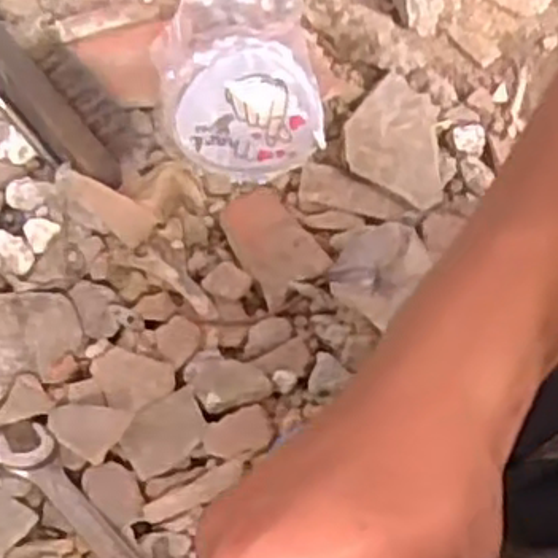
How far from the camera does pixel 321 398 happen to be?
0.551 meters

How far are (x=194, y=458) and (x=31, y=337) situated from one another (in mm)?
115

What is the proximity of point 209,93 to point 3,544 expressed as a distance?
11.09 inches

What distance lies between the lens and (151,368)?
0.549 meters

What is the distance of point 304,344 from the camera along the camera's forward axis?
1.870 feet

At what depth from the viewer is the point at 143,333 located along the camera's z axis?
22.07 inches

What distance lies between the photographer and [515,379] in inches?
11.56

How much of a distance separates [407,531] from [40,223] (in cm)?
37.0

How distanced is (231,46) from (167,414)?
0.694 ft

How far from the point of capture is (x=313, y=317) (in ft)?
1.895

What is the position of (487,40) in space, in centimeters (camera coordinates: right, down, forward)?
(13.7, -15.9, 69.2)

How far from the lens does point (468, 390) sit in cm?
28.6

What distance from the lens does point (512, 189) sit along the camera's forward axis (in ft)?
1.052

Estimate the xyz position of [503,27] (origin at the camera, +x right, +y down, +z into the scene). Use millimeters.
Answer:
(148, -168, 697)

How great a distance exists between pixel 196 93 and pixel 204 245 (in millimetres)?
92

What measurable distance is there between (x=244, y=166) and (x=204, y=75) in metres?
0.065

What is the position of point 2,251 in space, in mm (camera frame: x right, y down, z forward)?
(-163, -16, 570)

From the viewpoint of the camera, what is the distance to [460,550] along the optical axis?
0.919ft
